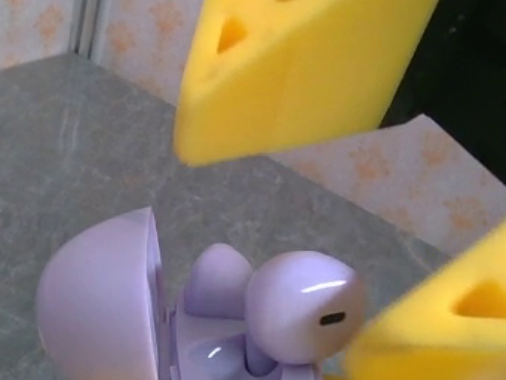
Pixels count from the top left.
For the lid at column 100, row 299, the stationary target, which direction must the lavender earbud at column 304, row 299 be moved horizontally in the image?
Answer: left
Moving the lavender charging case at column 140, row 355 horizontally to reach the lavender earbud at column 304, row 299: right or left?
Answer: right
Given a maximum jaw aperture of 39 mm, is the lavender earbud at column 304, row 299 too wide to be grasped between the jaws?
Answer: no
